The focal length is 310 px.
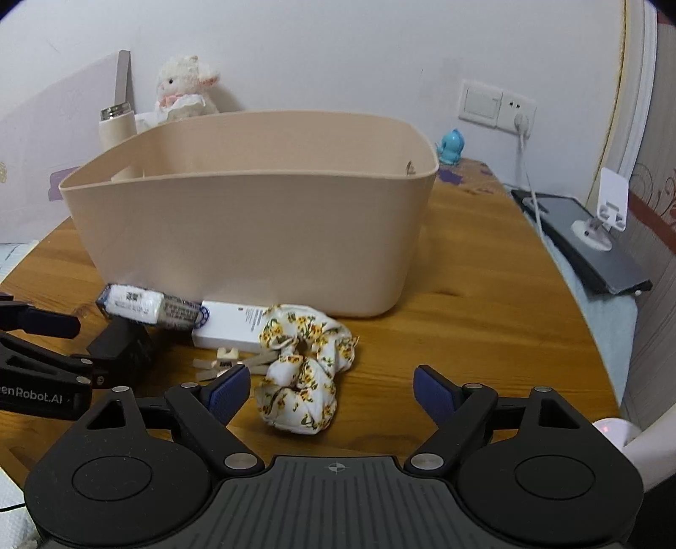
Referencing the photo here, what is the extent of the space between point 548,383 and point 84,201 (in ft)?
1.191

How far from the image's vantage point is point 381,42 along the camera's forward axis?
461 millimetres

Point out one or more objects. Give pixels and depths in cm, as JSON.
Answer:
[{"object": "flat white box", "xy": [230, 325], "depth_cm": 20.6}, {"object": "blue figurine", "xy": [451, 145], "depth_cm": 51.5}, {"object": "beige bin", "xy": [253, 236], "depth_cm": 17.4}, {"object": "floral scrunchie", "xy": [304, 367], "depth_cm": 18.0}]

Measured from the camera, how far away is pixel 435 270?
287 mm

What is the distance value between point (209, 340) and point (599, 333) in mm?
533

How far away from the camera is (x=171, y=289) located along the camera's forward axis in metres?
0.215

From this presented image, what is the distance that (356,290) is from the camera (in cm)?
20.4

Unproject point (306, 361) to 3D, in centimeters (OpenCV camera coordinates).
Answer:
(-1.9, 3.9, 18.1)

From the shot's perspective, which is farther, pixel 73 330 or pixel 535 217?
pixel 535 217

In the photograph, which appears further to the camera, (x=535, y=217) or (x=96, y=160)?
(x=535, y=217)

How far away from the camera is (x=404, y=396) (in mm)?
189

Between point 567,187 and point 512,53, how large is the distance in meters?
0.350

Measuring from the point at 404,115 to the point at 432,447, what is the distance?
25.74 inches

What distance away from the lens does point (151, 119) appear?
17.16 inches

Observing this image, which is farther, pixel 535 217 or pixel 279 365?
pixel 535 217

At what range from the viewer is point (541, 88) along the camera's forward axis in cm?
45.0

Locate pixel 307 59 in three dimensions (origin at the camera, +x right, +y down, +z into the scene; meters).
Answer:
(-0.062, -0.476, 0.502)

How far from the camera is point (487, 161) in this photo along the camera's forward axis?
59.6cm
